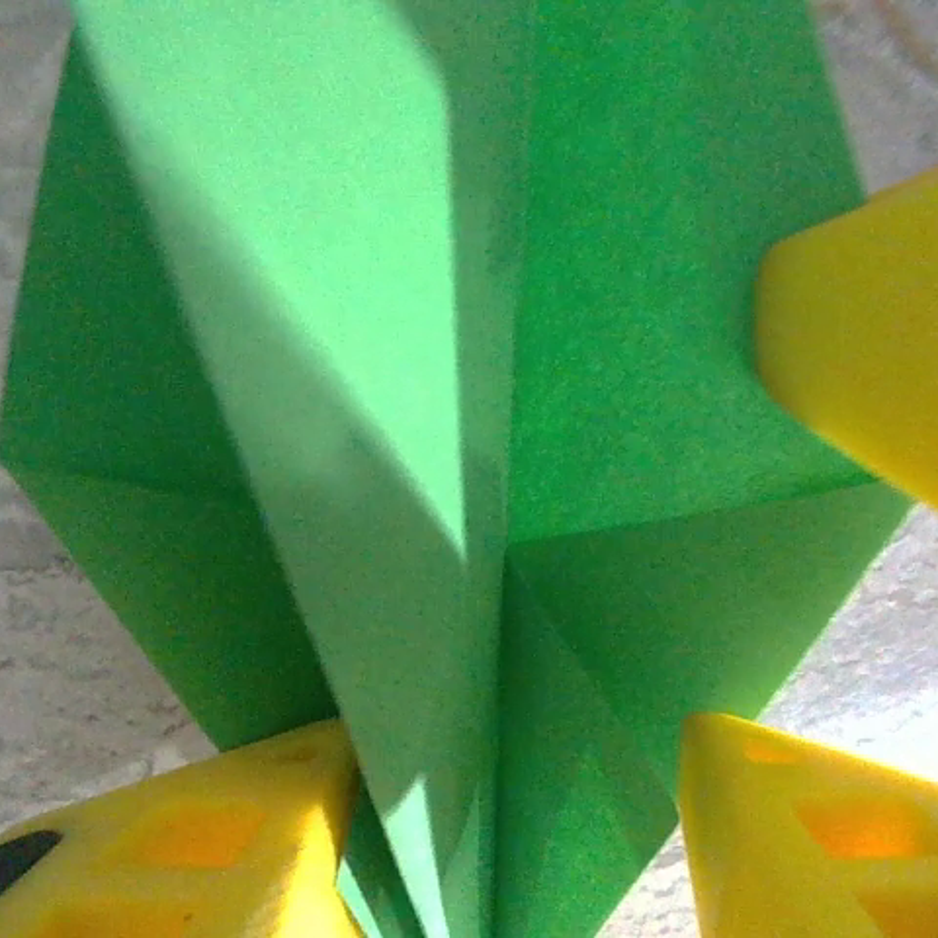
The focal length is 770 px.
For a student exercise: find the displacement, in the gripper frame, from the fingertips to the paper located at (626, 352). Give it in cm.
0.9 cm to the right, 4.9 cm up and 0.5 cm forward.
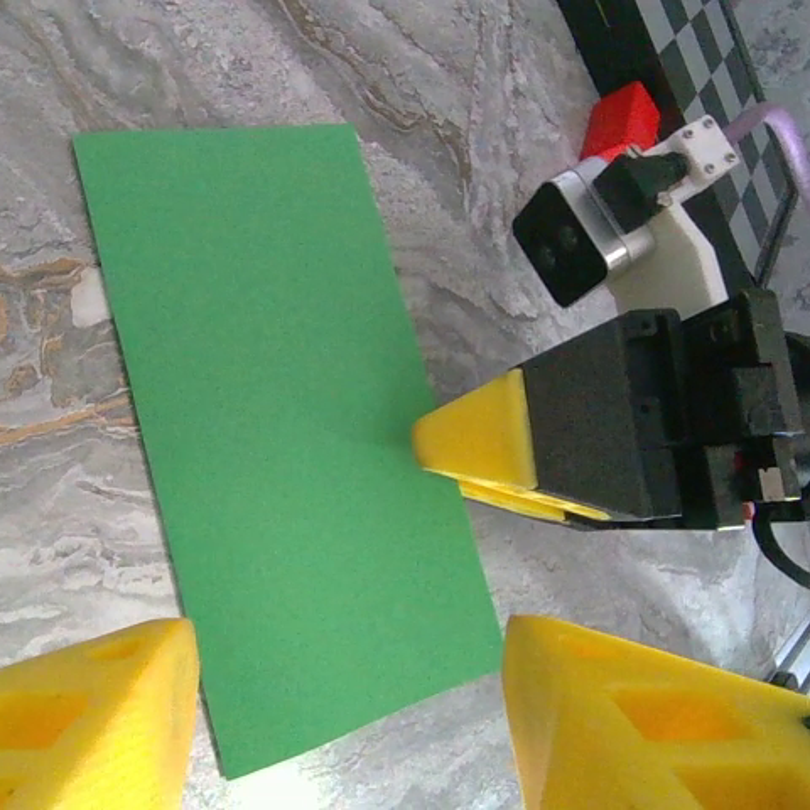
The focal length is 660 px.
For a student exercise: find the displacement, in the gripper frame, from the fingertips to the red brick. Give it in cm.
16.1 cm to the right, 5.5 cm up and 35.4 cm forward.
